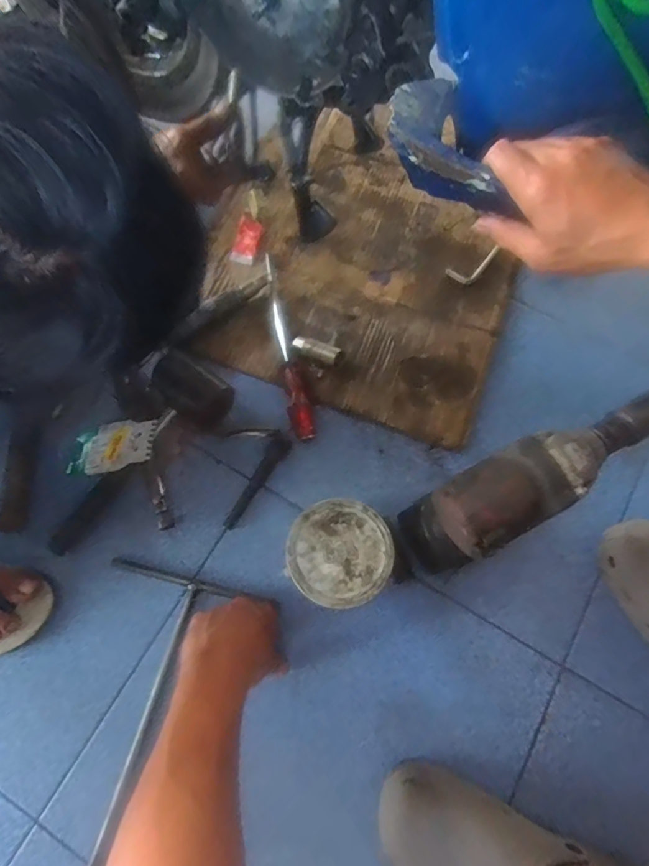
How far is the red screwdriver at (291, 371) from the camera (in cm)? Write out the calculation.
Edge pixels: (269, 255), (306, 441)
True size across the line of sight: about 24.7 cm
Apparent size = sqrt((306 - 269)^2 + (441 - 255)^2) = 190 px
Focal length: about 480 px
Depth = focal length * true size / apparent size = 480 * 24.7 / 190 = 62.4 cm
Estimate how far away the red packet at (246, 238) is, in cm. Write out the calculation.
Edge pixels: (249, 213), (235, 262)
True size across the line of sight: about 7.4 cm
Apparent size = sqrt((249 - 235)^2 + (262 - 213)^2) = 51 px
Depth = focal length * true size / apparent size = 480 * 7.4 / 51 = 69.6 cm
